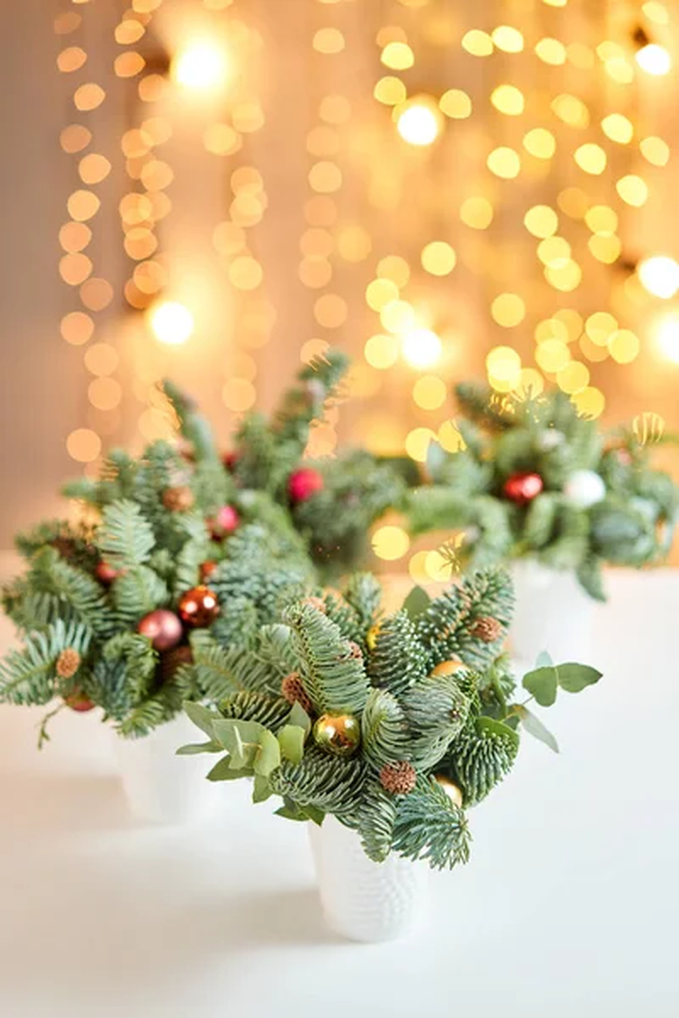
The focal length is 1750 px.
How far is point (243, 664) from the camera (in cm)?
119.5
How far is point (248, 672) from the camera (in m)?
1.190
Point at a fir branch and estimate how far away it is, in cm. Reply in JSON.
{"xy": [326, 662], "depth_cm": 108.2}
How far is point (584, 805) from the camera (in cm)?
136.6
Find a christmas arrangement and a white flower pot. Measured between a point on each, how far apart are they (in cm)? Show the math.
Christmas arrangement: pixel (377, 710), depth ≈ 106.9 cm
White flower pot: pixel (365, 886), depth ≈ 113.7 cm
Offset in the image plane ≈ 12.3 cm
Depth offset = 113.7 − 106.9 = 6.8 cm
Total distance = √(offset in the image plane² + depth offset²) = √(12.3² + 6.8²) = 14.1 cm
